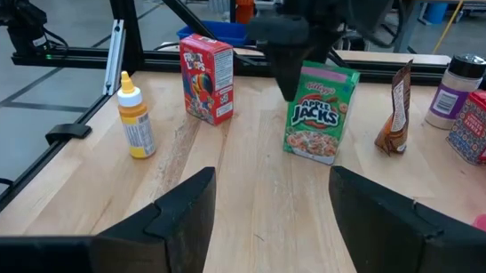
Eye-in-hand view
Query: Please tell me whether the shaker or the yellow bottle is farther from the camera.
Result: shaker
Query: Distance of the brown pouch from the lens (inches)? No need to be exact. Number only.
Result: 15
Query: From where this photo was taken, how far away is the red box (inches)? No need to be exact. Number only.
Result: 15
Query: Check whether the width of the yellow bottle is under 2.9 in.
Result: Yep
Query: The red box at (482, 127) to the yellow bottle at (137, 118), how far (inches)? No need to be exact. Number only.
Result: 17
